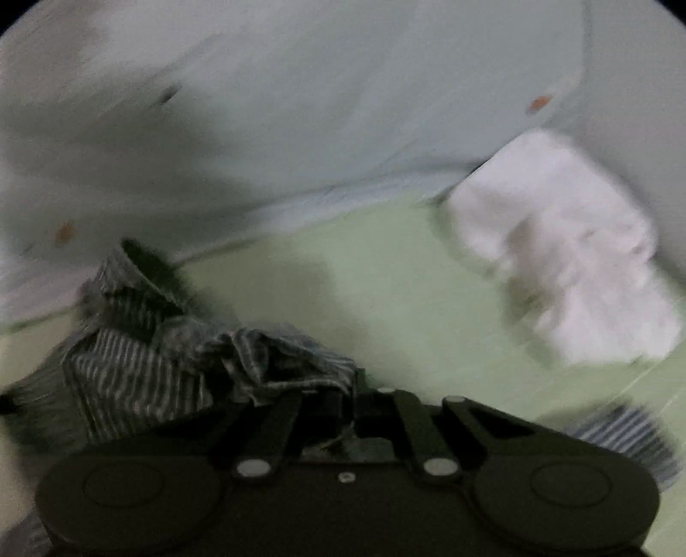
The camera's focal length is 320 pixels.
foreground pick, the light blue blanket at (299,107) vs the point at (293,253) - The light blue blanket at (299,107).
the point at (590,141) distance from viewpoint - 43.7 centimeters.
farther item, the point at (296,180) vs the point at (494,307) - The point at (296,180).
